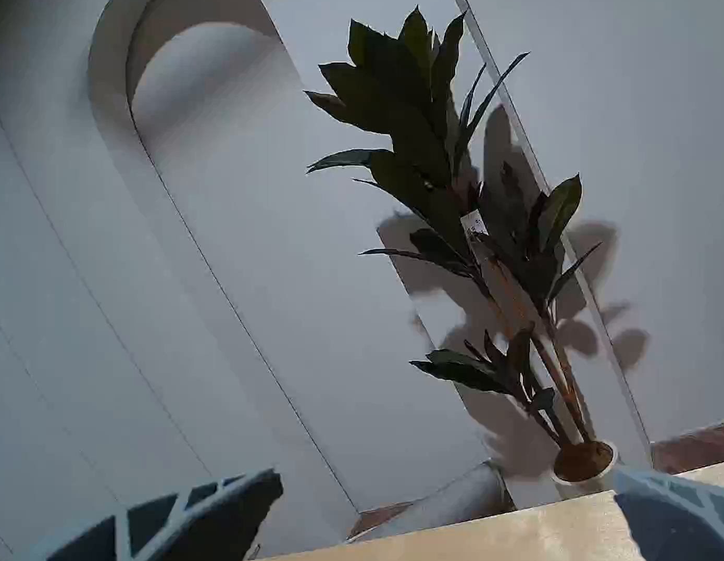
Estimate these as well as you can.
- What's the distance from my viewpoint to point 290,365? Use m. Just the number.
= 2.1
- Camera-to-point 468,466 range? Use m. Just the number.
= 1.9
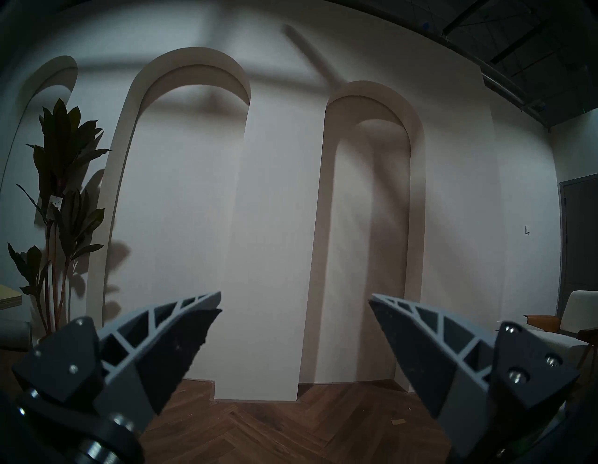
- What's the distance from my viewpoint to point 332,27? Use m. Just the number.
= 1.6
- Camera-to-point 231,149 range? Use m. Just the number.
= 1.5
